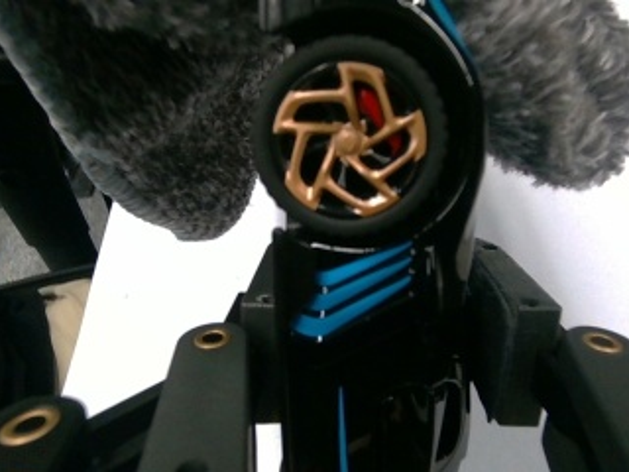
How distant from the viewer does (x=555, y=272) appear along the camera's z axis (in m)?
0.174

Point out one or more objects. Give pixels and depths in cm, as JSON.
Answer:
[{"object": "black toy car", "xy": [368, 244], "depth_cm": 6.8}]

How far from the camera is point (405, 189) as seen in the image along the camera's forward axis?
0.065 metres

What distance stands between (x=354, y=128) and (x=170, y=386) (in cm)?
4.5

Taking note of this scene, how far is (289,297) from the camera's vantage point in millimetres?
70

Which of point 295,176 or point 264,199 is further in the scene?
point 264,199

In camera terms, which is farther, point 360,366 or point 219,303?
point 219,303

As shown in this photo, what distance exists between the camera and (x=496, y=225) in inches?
7.53

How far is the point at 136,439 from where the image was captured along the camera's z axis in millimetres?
65

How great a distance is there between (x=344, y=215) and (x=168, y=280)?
0.477 ft

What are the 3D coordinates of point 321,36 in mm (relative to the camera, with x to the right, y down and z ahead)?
(1, -29, 62)

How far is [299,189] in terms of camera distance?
0.217ft

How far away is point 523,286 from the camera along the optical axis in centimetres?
7.4

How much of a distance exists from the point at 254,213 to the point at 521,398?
159 mm

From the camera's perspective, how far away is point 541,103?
3.28 inches

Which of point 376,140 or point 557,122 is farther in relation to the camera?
point 557,122

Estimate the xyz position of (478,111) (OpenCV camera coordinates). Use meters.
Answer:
(0.025, -0.019, 0.063)

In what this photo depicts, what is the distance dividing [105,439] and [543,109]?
9.7cm
